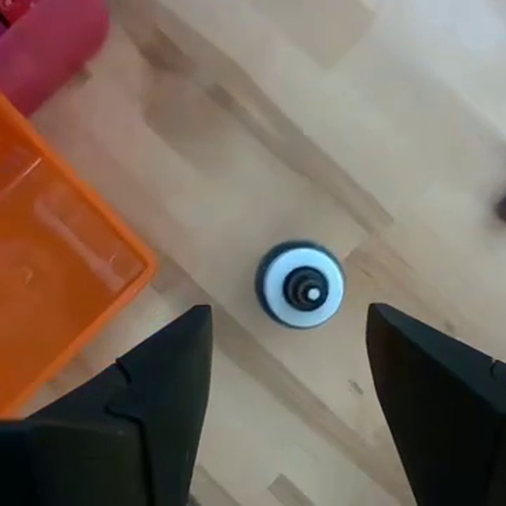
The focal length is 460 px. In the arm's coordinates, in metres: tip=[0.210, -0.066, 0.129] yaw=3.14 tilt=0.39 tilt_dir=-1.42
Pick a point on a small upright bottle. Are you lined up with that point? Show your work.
Small upright bottle: at (298, 286)
Where the gripper would land: (296, 309)
Gap right in the image: about 0.001 m
Gap up in the image: about 0.008 m
Image right, in the arm's axes = (cos(yaw), sin(yaw)) = (cos(3.14), sin(3.14)) = (-1.000, 0.002)
Image up, in the arm's axes = (-sin(yaw), cos(yaw)) = (-0.002, -1.000)
Move = gap right * image right + gap up * image up = 0.001 * (-1.000, 0.002) + 0.008 * (-0.002, -1.000) = (-0.001, -0.008) m
Target = tip + move = (0.210, -0.066) + (-0.001, -0.008) = (0.209, -0.074) m
Distance to move = sqrt((-0.001)^2 + (-0.008)^2) = 0.008 m
Lined up (within 0.02 m)? 0.008 < 0.02, so yes
